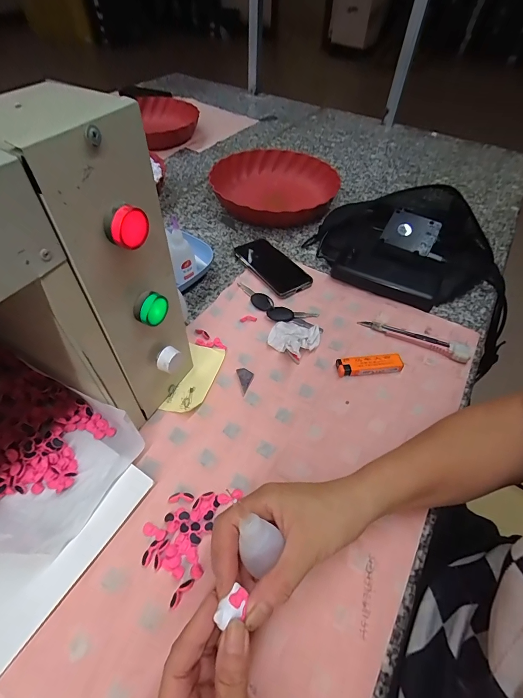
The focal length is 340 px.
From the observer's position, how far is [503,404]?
334mm

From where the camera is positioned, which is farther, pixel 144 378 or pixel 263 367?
pixel 263 367

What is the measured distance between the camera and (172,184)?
2.439 ft

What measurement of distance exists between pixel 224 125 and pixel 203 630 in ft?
4.017

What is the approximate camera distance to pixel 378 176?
0.803 m

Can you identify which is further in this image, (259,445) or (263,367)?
(263,367)

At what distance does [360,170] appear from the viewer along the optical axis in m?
0.821

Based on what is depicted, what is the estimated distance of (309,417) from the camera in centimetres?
39.3

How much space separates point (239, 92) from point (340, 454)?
4.205ft

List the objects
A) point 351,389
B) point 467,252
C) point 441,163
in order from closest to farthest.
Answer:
point 351,389
point 467,252
point 441,163

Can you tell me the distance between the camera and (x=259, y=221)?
634mm

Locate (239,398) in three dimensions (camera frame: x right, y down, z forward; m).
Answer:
(-0.027, 0.058, 0.407)

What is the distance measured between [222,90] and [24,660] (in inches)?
56.38

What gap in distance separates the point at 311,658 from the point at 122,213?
0.353 meters

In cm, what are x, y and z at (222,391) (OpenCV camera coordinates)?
(-4.6, 5.1, 41.4)

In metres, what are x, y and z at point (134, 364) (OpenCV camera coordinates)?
(-0.119, 0.015, 0.324)

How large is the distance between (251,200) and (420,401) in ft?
1.811

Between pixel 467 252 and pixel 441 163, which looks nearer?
pixel 467 252

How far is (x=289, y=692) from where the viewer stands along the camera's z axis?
25.2 centimetres

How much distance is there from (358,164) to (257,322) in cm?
59.7

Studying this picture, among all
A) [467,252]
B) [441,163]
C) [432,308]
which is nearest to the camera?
[432,308]

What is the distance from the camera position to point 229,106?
1126 mm

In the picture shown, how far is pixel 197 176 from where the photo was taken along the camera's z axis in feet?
2.542
